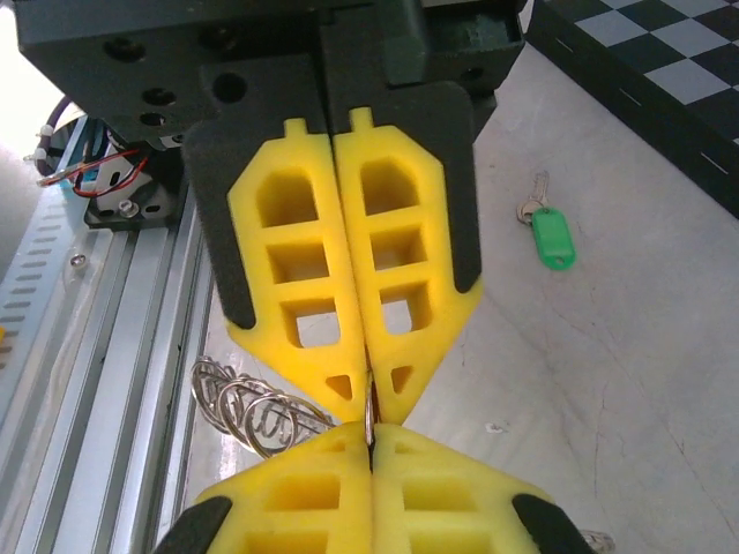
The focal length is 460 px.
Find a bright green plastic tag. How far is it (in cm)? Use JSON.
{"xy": [552, 237], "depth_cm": 29.5}
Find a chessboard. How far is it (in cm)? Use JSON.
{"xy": [658, 60], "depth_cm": 33.2}
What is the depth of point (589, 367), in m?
0.25
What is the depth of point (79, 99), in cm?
9.0
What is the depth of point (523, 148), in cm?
34.8
